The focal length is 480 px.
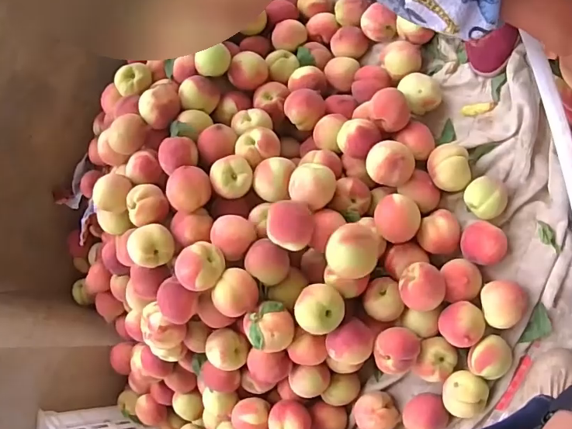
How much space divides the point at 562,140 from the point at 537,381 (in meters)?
0.398

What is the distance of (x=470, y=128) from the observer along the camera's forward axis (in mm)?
739

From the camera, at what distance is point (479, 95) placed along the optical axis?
737 millimetres

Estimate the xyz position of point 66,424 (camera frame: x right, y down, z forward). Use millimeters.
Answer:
(-499, 453, 906)

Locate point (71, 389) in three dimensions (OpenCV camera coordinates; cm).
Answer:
(-51.0, 39.5, 97.8)

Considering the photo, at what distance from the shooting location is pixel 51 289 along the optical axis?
3.897ft

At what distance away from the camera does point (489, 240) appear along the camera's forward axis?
64.6cm

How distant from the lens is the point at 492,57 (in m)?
0.716

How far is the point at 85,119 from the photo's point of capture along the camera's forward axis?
3.629 ft

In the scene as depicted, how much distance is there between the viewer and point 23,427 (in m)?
0.863

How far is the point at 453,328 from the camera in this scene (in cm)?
63.0

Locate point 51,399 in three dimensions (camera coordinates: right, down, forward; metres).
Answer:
(-0.534, 0.397, 0.916)

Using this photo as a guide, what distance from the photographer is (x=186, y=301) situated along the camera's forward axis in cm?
70.1
